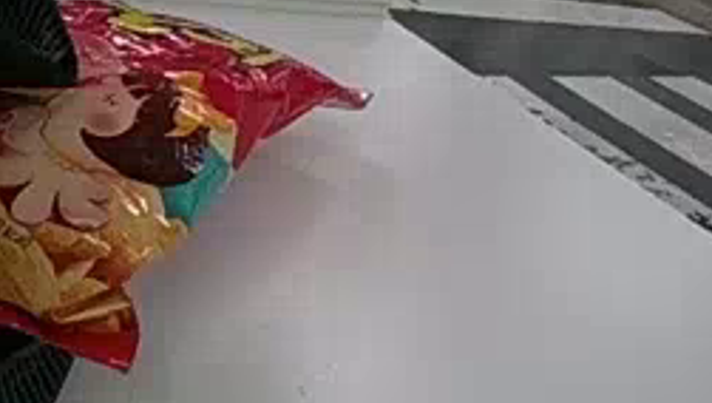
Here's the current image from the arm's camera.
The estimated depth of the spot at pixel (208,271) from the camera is 231 mm.
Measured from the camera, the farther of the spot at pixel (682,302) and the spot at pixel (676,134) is the spot at pixel (676,134).
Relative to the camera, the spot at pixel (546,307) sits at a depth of 279 mm.
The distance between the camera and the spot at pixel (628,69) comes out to 3895 mm.
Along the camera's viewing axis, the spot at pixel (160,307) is 208 mm out.
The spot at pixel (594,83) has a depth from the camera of 3409 mm.
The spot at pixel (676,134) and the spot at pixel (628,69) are 947 mm apart.
